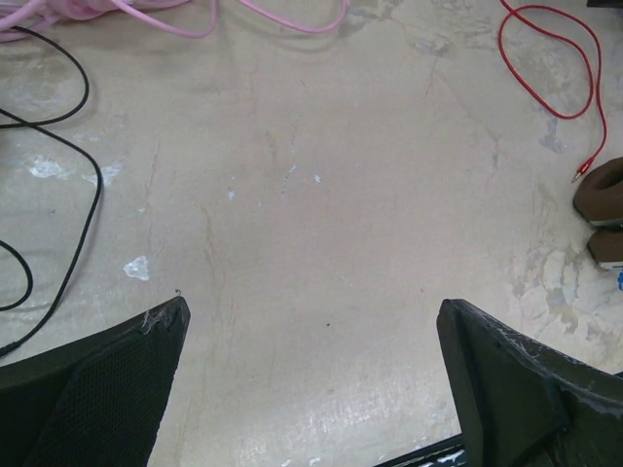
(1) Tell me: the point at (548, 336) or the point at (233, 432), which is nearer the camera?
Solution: Depth-wise, of the point at (548, 336) and the point at (233, 432), the nearer is the point at (233, 432).
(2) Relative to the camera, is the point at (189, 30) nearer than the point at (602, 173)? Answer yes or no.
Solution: Yes.
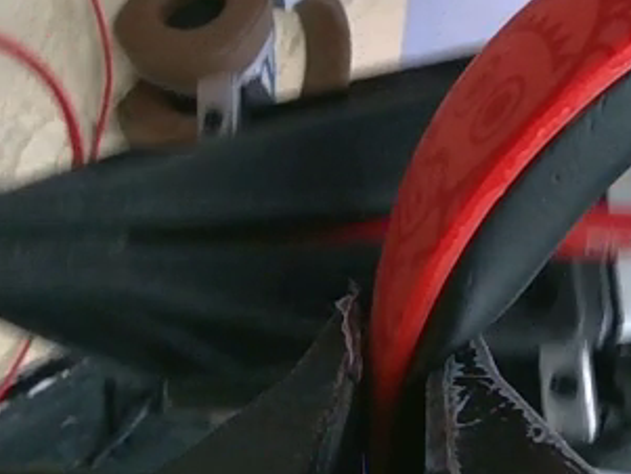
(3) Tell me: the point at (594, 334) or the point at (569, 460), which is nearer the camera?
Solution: Depth-wise, of the point at (594, 334) and the point at (569, 460), the nearer is the point at (569, 460).
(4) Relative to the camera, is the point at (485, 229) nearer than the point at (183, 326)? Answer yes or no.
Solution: Yes.
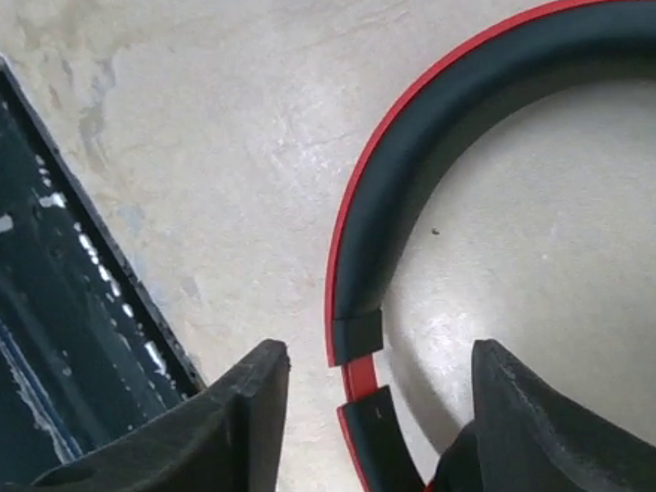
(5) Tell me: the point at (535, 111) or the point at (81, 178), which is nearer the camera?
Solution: Depth-wise, of the point at (535, 111) and the point at (81, 178), the nearer is the point at (535, 111).
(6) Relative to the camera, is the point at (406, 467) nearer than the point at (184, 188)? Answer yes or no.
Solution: Yes.
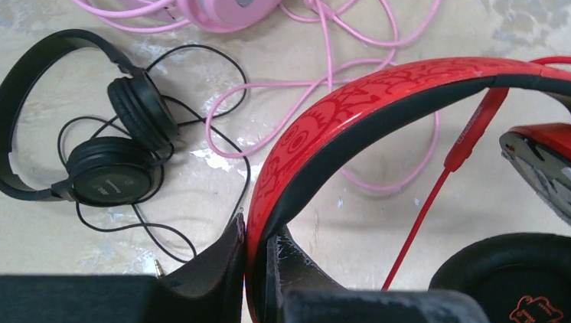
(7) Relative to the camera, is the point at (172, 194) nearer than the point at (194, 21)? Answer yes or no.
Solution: No.
